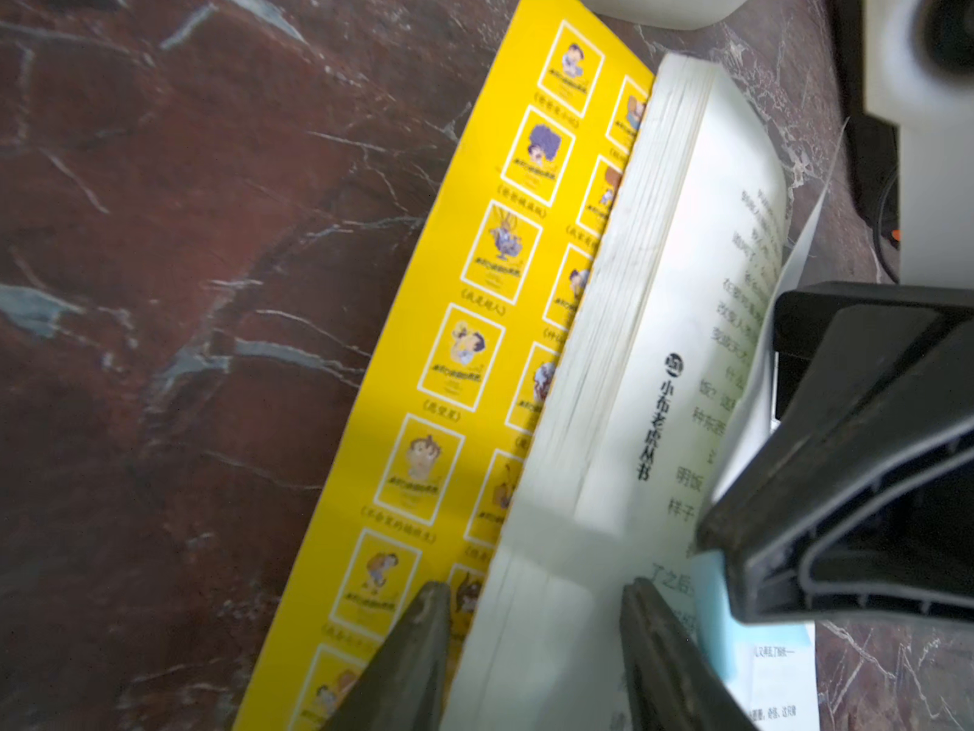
Query: Lateral offset, tool tip to the yellow cover at pixel 411,508 (inches)? No need to be exact. Answer in a sentence.
Result: The TCP must translate sideways to align with the yellow cover at pixel 411,508, by 1 in to the left.
Query: Quick one: depth of the book at pixel 525,473 (inches)? No need to be exact. Answer in a sentence.
Result: Relative to the camera, the book at pixel 525,473 sits at a depth of 4 in.
